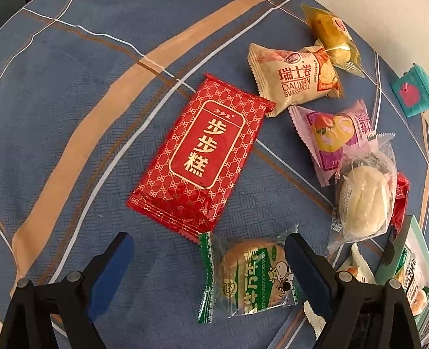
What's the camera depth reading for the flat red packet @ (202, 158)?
Approx. 5.1 inches
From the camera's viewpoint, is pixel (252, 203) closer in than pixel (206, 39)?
Yes
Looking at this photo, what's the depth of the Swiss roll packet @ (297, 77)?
Approx. 5.5 inches
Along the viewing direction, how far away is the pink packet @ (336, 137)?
Approx. 5.2 inches
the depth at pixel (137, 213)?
Approx. 4.9 inches
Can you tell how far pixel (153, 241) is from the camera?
Approx. 4.8 inches
